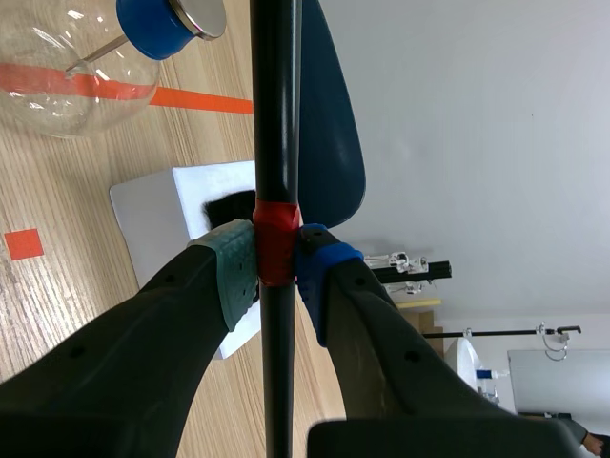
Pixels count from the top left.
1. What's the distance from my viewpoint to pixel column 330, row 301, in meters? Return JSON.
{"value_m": 0.093}
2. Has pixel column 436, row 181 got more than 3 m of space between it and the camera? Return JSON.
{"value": false}
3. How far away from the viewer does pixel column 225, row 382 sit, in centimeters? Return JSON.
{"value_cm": 40.1}
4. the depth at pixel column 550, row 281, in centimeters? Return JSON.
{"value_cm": 186.9}
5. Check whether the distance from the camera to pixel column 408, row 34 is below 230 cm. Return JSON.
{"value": true}
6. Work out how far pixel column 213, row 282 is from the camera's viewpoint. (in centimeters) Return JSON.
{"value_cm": 9.2}
